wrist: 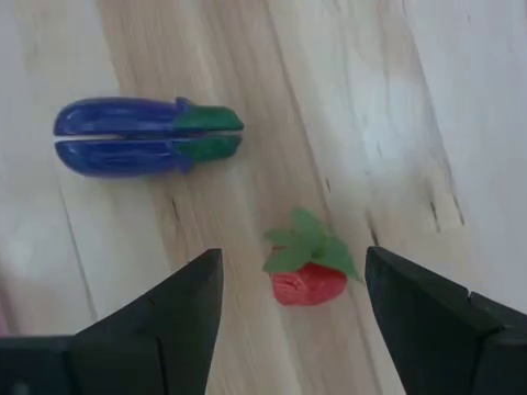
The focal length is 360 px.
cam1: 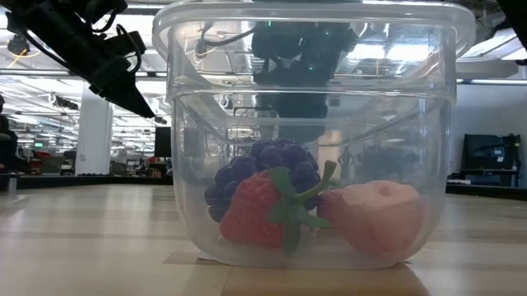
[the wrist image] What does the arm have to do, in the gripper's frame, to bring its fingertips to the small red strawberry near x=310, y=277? It's 0.6 cm to the right, 1.4 cm down and 1.2 cm forward.
